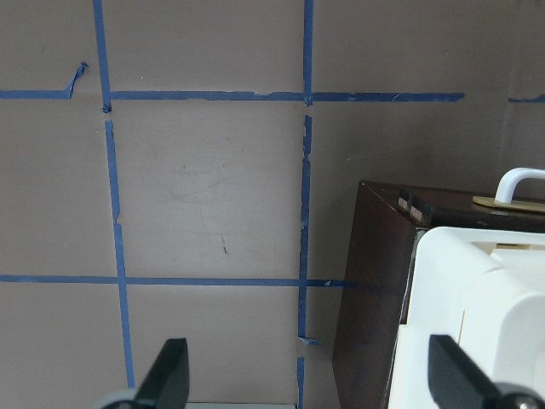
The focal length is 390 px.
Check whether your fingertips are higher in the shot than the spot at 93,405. yes
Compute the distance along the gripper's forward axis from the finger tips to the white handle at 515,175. 19.3 cm
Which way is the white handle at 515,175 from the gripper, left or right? right
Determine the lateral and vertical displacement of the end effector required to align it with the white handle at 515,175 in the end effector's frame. 19.6 cm right, 6.3 cm up
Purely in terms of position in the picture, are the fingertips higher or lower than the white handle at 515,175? lower
